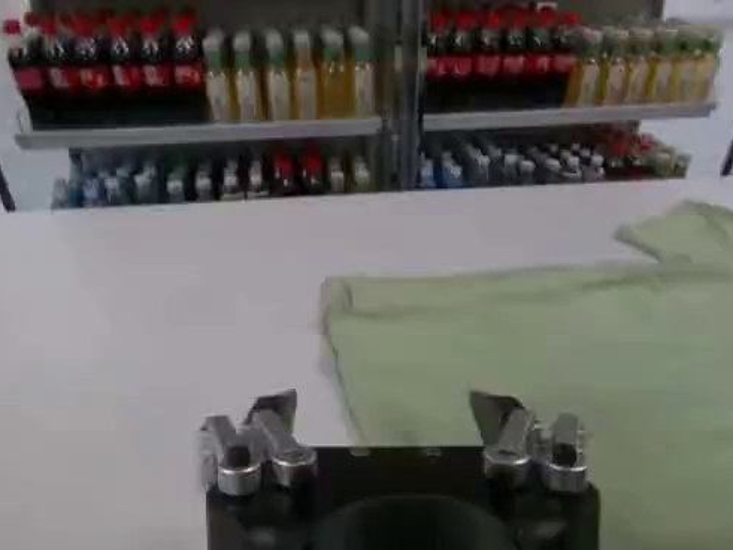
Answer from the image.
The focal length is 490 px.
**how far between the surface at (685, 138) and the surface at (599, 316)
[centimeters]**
219.3

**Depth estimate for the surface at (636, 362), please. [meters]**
0.360

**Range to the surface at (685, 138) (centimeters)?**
214.8

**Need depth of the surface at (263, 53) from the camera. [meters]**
1.214

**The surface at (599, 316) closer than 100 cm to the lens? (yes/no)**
yes

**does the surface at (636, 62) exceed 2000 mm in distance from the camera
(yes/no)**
no

